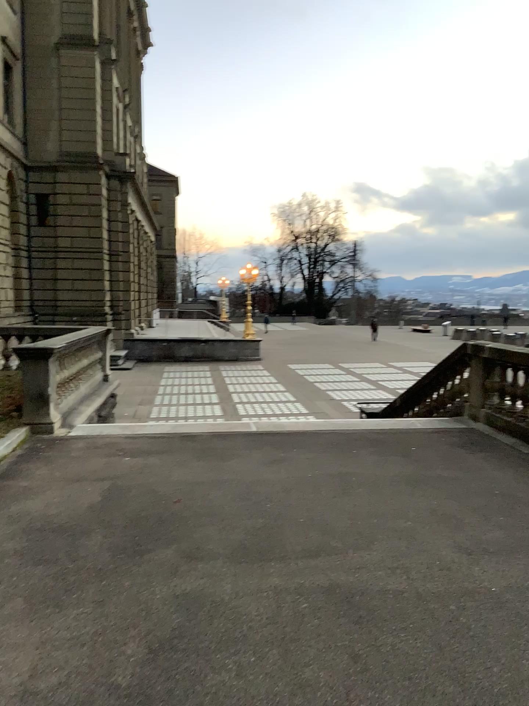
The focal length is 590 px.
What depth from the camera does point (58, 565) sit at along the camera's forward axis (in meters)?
3.56

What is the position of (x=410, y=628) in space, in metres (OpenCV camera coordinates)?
(0.74, 1.42, 2.93)

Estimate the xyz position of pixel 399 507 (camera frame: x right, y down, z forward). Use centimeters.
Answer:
(108, 128, 464)

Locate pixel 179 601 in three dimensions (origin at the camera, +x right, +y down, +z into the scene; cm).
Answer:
(-46, 138, 316)

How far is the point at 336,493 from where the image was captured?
4.95 metres

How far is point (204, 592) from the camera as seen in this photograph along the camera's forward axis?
3260mm

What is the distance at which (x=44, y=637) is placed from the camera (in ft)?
9.19

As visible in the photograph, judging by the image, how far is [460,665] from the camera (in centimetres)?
266

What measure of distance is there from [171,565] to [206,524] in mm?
688

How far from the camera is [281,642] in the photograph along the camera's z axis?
2.80 metres

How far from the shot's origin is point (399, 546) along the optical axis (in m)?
3.92

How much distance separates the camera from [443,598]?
10.6ft

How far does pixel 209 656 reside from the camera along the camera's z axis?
268 centimetres

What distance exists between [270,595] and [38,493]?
8.02 feet
